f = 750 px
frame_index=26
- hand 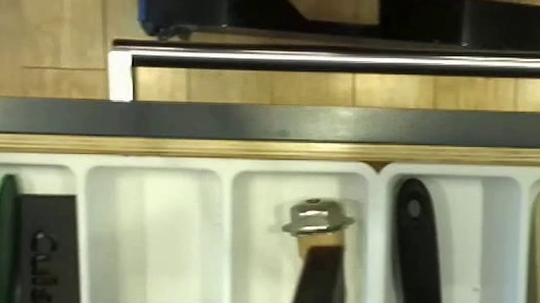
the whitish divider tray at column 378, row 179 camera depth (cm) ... 47.4
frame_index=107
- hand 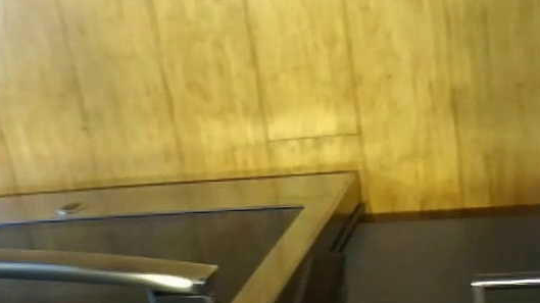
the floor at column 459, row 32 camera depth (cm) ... 100.9
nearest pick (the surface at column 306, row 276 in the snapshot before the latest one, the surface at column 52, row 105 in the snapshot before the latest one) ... surface at column 306, row 276 in the snapshot before the latest one
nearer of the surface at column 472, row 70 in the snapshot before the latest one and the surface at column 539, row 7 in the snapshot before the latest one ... surface at column 472, row 70 in the snapshot before the latest one
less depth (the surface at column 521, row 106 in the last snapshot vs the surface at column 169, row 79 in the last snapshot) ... surface at column 521, row 106 in the last snapshot
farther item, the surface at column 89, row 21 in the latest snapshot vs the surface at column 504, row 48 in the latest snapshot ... surface at column 89, row 21 in the latest snapshot
